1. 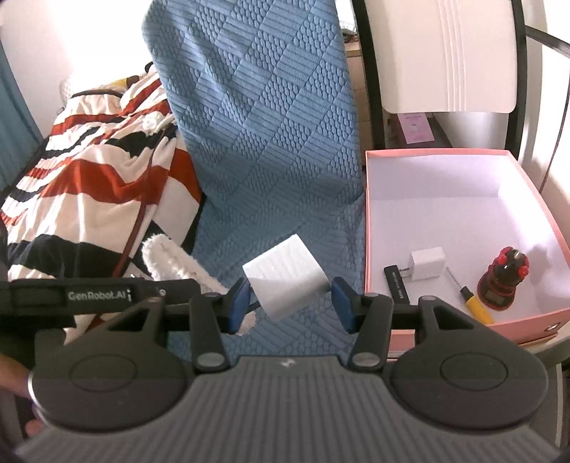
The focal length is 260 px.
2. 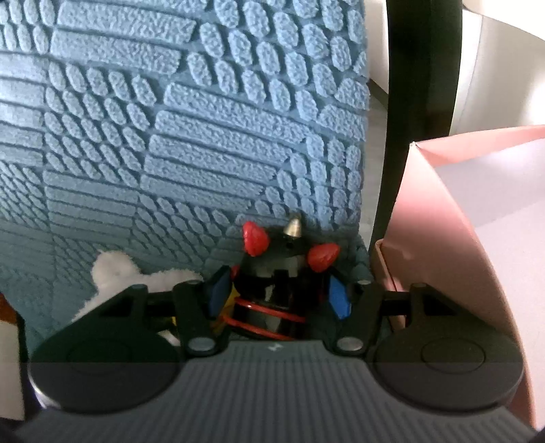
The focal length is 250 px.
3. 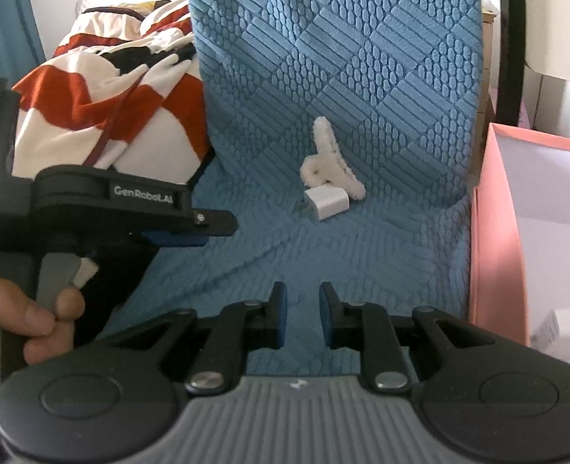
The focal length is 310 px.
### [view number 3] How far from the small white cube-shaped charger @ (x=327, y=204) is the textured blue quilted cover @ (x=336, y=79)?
About 150mm.

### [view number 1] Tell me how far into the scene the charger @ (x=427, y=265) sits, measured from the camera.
About 345mm.

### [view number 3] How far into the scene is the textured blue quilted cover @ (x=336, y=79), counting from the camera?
About 327mm.

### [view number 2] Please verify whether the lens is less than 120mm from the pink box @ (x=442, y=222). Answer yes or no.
Yes.

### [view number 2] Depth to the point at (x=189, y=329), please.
About 60mm.

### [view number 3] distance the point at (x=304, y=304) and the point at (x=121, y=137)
About 277mm.

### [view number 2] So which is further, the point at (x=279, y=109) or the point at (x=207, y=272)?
The point at (x=207, y=272).

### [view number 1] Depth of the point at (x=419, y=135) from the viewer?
About 1132mm.

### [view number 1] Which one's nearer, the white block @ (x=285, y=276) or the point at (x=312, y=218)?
The white block @ (x=285, y=276).

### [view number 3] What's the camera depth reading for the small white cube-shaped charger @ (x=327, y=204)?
About 367mm.

